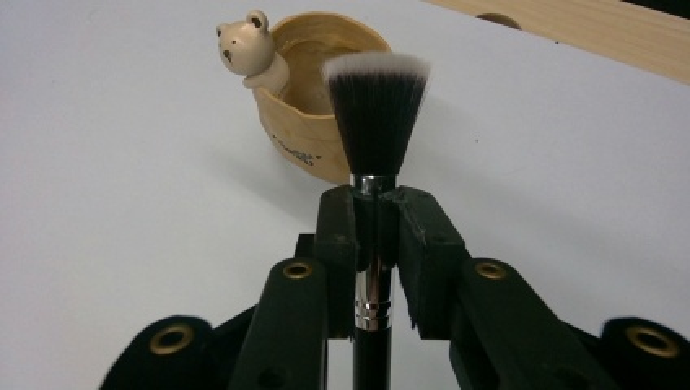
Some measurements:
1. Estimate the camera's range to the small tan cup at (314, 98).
~8.8 inches
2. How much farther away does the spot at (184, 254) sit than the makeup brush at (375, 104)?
~6.1 inches
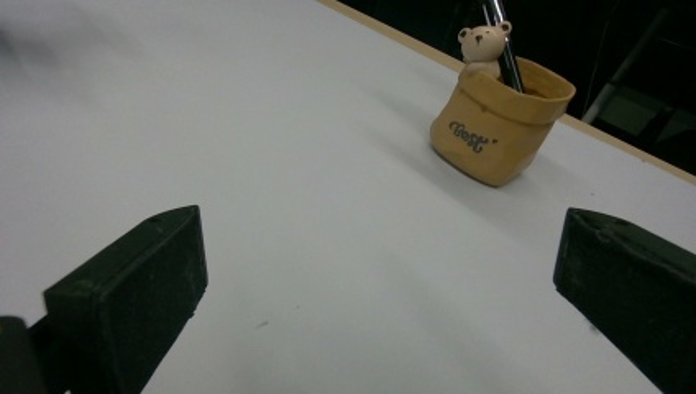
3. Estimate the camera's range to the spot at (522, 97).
~9.1 inches
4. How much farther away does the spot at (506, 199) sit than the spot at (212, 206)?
~2.1 inches
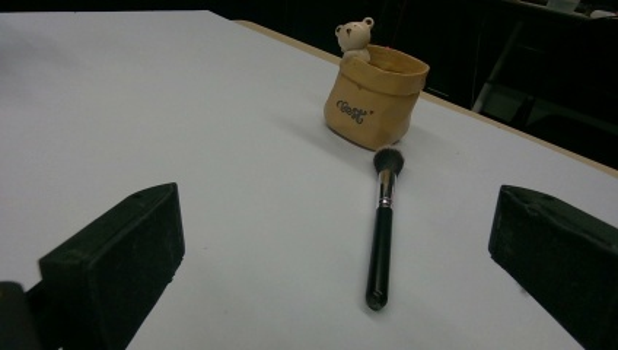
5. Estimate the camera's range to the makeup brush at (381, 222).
~8.2 inches
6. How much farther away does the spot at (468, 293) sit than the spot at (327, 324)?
~1.1 inches
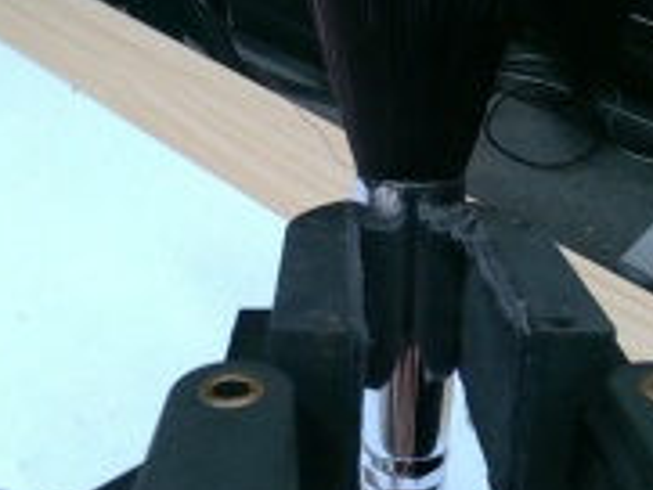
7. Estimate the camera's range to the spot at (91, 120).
~15.2 inches
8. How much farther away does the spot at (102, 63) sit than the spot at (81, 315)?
~7.3 inches
